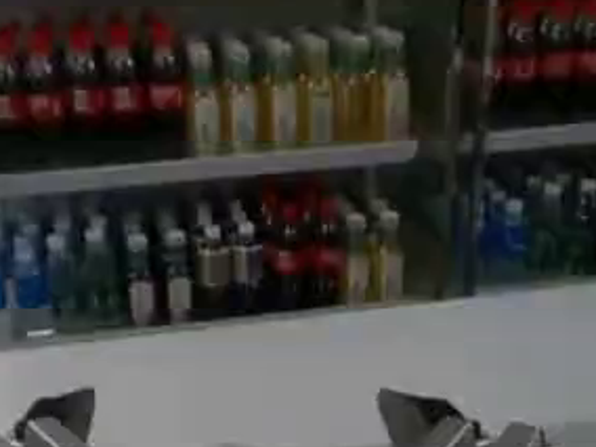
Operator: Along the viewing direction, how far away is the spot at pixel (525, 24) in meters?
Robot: 1.39 m
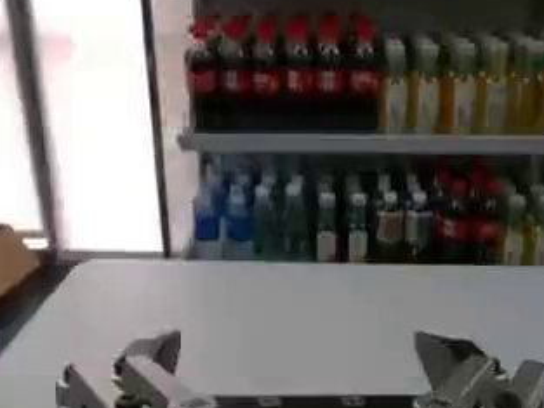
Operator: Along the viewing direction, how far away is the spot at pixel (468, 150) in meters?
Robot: 1.25 m
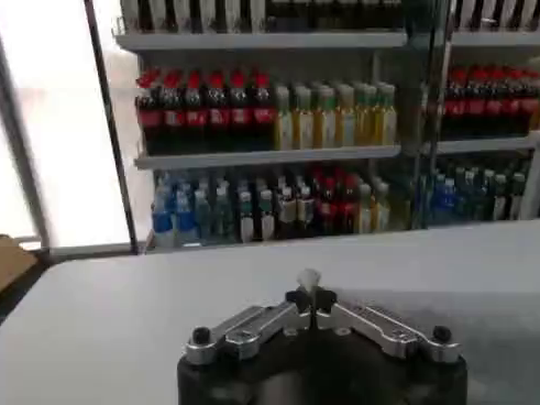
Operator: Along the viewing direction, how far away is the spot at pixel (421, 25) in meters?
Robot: 1.06 m
